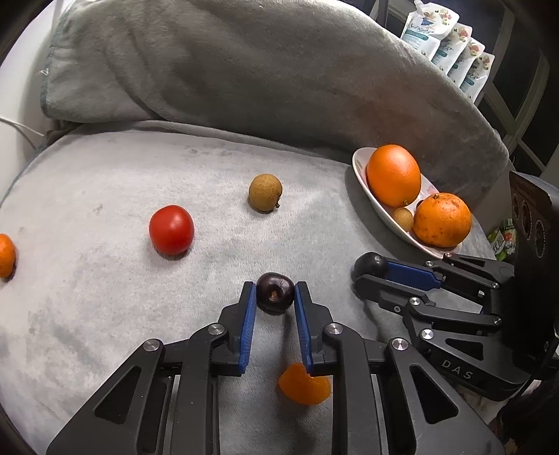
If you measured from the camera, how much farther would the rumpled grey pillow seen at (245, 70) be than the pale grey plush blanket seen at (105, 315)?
7.7 cm.
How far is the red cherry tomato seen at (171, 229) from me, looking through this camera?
12.2 cm.
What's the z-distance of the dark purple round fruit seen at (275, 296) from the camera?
11.8 cm.
